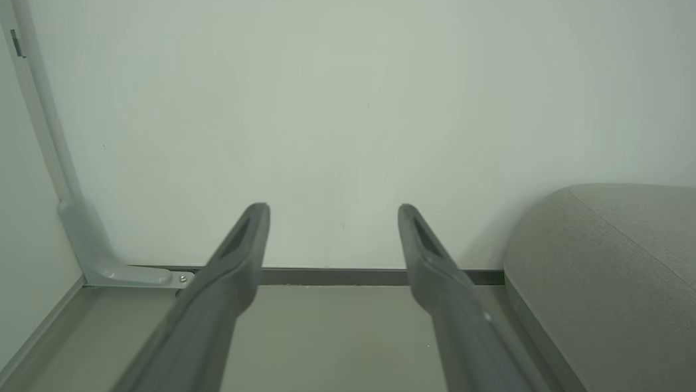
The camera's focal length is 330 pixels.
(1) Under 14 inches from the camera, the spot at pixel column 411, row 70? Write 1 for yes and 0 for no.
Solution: 0
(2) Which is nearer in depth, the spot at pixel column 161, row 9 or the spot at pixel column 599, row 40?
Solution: From the camera's viewpoint, the closer of the spot at pixel column 161, row 9 and the spot at pixel column 599, row 40 is the spot at pixel column 161, row 9.
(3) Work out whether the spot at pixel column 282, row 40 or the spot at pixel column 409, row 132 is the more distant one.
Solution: Of the spot at pixel column 282, row 40 and the spot at pixel column 409, row 132, the more distant from the viewpoint is the spot at pixel column 409, row 132.
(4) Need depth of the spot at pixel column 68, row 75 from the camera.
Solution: The camera depth at the spot at pixel column 68, row 75 is 17.5 inches.
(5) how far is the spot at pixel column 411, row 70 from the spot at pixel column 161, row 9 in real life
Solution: The Euclidean distance from the spot at pixel column 161, row 9 to the spot at pixel column 411, row 70 measures 15.0 inches.
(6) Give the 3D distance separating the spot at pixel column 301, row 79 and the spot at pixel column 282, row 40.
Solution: distance from the spot at pixel column 301, row 79 to the spot at pixel column 282, row 40 is roughly 2.5 inches
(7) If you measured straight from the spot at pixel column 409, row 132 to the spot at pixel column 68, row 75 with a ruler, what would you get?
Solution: The distance separating the spot at pixel column 409, row 132 and the spot at pixel column 68, row 75 is roughly 21.7 inches.
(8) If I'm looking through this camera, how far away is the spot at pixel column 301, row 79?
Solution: The spot at pixel column 301, row 79 appears at a camera distance of 19.8 inches.
